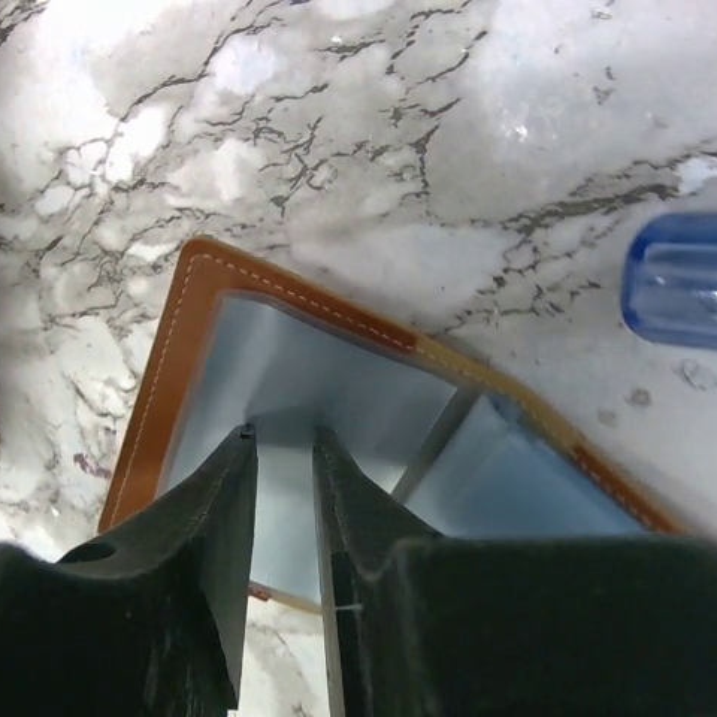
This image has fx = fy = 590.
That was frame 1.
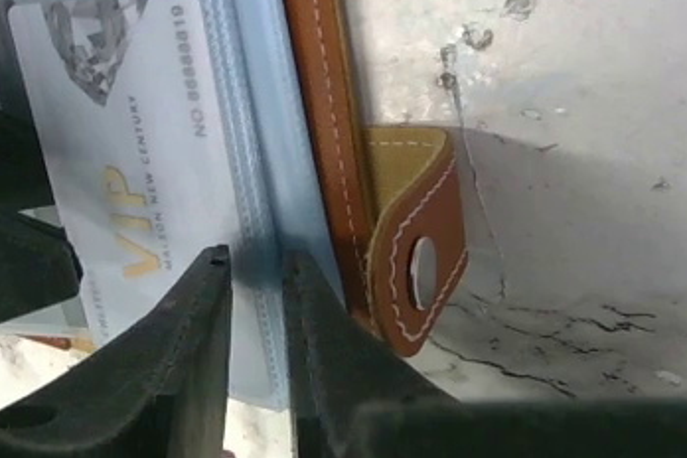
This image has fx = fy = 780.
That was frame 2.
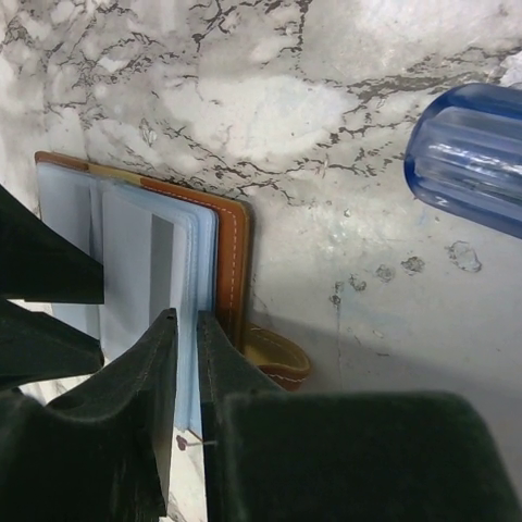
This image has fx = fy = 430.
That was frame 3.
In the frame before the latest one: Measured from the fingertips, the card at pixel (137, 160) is 3.4 cm away.
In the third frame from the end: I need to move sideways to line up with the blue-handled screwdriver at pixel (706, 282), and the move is 7.1 cm to the right.
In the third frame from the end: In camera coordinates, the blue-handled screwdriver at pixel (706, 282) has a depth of 9.4 cm.
